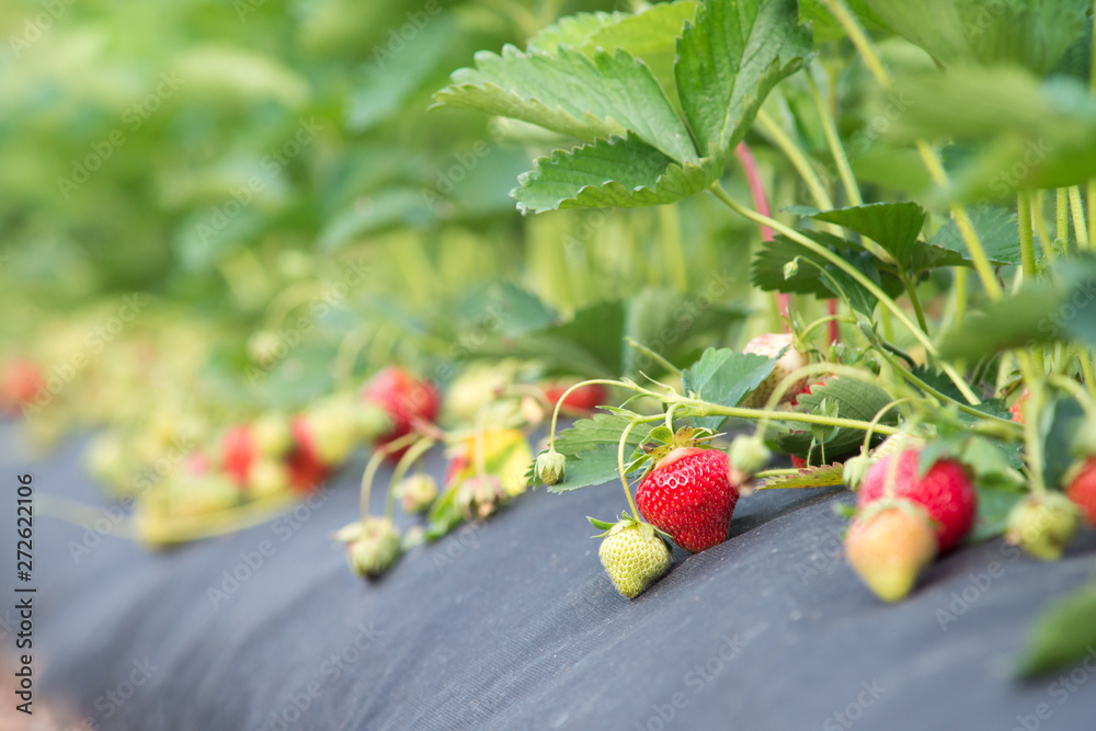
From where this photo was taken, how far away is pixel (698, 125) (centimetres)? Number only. 39.9
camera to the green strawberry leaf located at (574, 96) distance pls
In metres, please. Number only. 0.405
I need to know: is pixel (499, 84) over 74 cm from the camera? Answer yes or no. No
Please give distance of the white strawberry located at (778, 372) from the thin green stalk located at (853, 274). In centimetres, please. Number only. 4.7
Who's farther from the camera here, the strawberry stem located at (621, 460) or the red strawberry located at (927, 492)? strawberry stem
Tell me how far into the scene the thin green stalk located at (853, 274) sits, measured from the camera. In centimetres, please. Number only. 39.4
